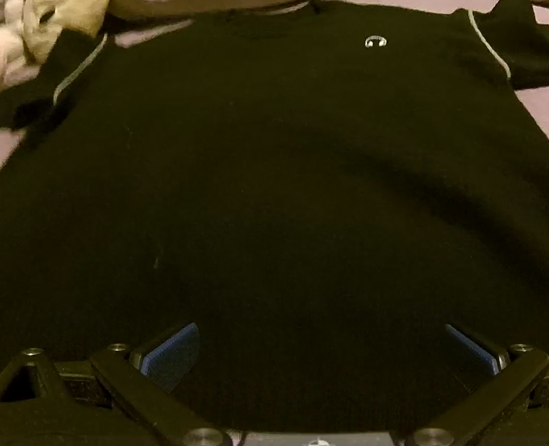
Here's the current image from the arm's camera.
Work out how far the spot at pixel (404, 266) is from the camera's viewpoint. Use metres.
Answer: 0.227
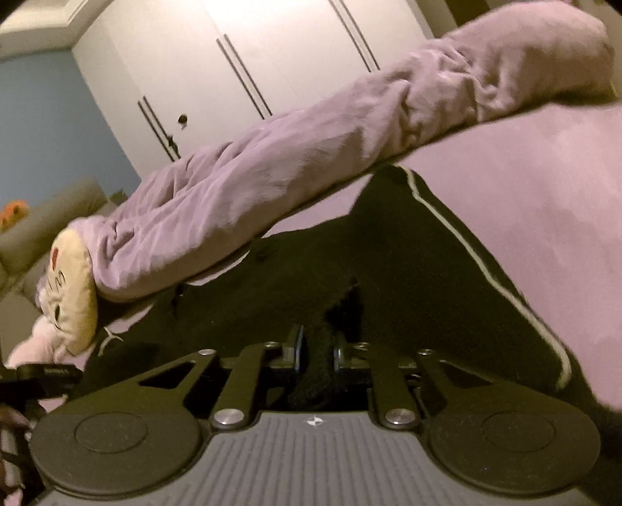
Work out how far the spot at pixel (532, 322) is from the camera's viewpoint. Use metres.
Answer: 0.098
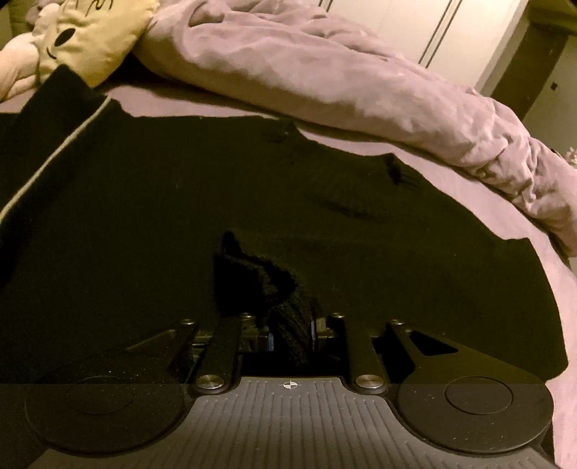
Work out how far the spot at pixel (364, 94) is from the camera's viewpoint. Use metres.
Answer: 0.340
